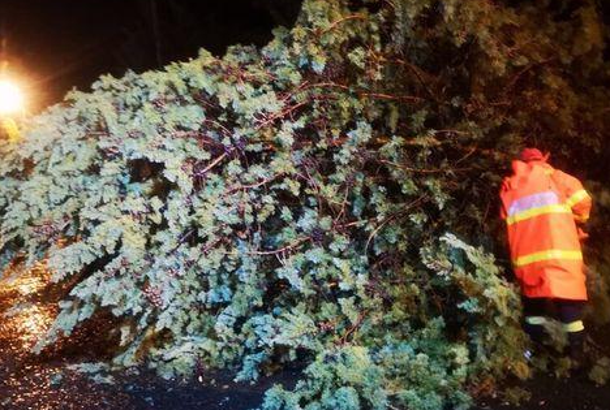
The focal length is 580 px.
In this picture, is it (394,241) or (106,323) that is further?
(106,323)

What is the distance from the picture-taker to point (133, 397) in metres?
4.05

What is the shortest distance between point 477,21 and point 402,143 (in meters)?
1.09

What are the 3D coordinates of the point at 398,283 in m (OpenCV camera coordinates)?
(0.70, 0.59, 4.32)

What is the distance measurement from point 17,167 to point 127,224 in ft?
3.41

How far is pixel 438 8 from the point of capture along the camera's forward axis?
4.45 metres

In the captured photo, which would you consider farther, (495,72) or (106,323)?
(106,323)

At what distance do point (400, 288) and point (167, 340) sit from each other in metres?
1.94

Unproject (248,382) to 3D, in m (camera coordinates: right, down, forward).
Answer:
(-0.41, 1.28, 4.15)

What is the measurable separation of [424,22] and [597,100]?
161cm

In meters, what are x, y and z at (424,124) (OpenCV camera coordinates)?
(0.97, -0.65, 4.71)

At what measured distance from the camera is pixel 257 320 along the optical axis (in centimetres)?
432

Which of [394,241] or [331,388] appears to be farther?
[394,241]

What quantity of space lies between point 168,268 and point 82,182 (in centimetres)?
93

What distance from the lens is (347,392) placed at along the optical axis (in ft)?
11.2

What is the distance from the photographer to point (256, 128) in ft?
14.1

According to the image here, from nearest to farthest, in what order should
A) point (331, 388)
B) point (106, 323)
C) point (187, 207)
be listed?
point (331, 388) → point (187, 207) → point (106, 323)

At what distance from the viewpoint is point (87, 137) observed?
4441mm

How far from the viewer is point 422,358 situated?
3741 mm

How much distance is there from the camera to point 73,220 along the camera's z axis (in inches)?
172

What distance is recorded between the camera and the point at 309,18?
4470 millimetres

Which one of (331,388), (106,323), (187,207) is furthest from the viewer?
(106,323)

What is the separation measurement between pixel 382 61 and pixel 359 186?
1.00 m
